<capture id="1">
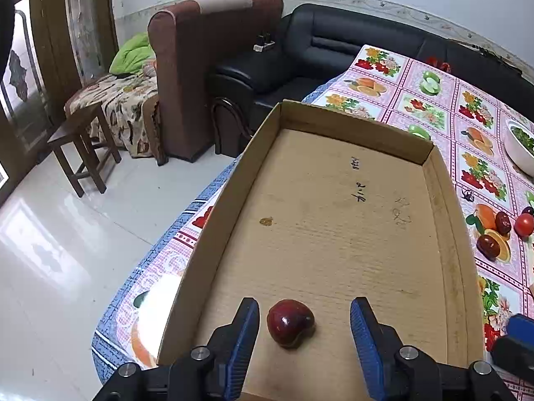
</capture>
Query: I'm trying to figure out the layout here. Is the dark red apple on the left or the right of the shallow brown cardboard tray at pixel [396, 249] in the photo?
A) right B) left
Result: B)
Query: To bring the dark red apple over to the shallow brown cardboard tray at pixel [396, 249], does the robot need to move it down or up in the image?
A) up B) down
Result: A)
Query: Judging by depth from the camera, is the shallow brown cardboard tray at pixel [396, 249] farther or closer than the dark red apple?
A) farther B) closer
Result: A)
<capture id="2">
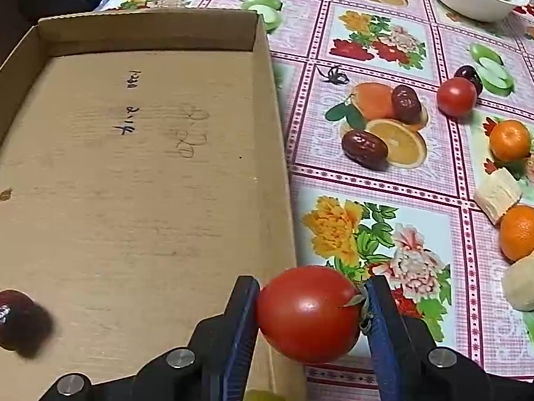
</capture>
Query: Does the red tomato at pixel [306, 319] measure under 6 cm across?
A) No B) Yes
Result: B)
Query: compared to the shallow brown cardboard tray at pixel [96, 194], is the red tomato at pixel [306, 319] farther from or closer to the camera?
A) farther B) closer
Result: B)
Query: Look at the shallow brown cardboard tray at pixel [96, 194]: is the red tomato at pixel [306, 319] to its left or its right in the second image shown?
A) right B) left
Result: A)
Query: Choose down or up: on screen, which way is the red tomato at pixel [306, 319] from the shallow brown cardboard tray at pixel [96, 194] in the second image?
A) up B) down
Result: B)
